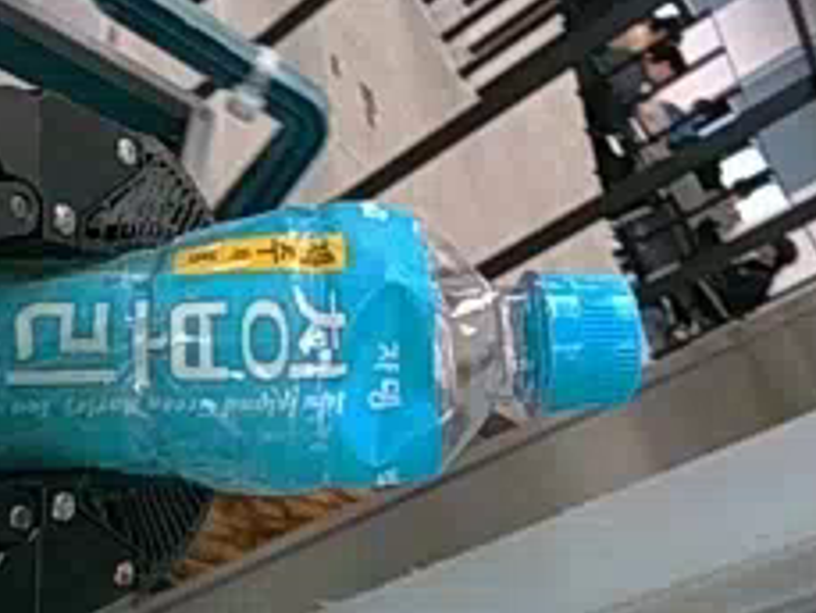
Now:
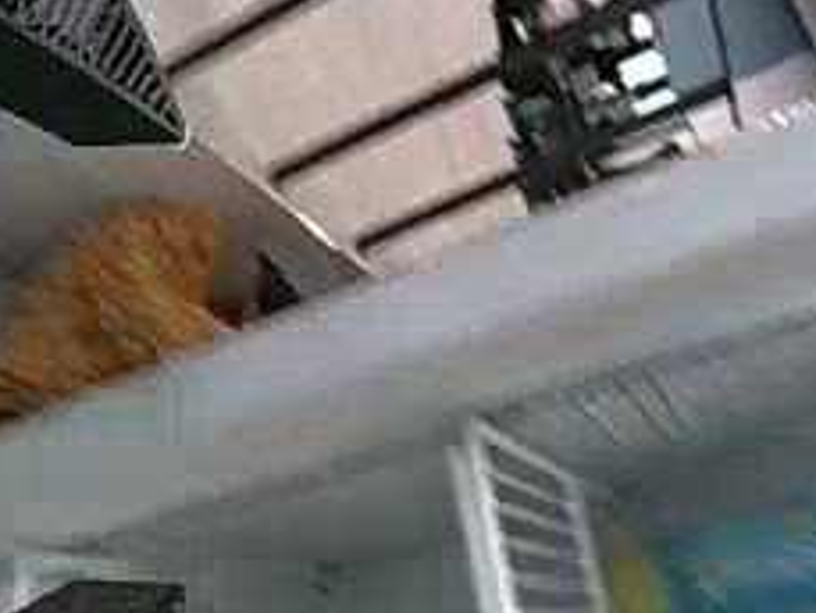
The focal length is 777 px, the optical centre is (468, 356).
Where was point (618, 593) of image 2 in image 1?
out of view
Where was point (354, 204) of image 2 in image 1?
hidden
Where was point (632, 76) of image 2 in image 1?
[731, 174]
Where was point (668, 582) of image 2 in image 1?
out of view
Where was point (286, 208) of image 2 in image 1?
hidden
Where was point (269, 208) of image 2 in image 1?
hidden
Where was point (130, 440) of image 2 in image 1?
out of view
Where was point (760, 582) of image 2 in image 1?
out of view
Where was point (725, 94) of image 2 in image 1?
out of view
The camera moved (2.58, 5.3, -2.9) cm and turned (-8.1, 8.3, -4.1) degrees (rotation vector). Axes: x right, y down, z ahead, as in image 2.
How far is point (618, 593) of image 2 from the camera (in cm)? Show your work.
In image 1: out of view, so can't triangulate
Depth ≈ 46.6 cm
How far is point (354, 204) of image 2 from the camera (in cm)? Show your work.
In image 1: hidden, so can't triangulate
Depth ≈ 171.4 cm
